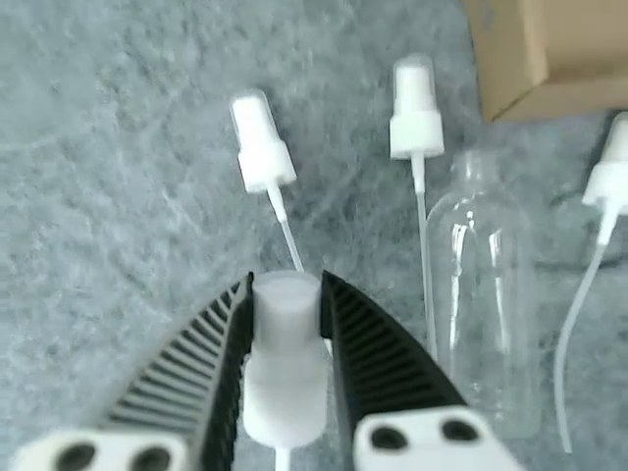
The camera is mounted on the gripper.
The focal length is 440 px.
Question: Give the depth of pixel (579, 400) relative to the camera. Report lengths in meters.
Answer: 0.192 m

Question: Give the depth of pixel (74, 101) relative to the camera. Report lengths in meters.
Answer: 0.208 m

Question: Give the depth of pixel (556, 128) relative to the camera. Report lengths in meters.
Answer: 0.194 m

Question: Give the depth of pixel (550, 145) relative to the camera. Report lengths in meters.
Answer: 0.194 m

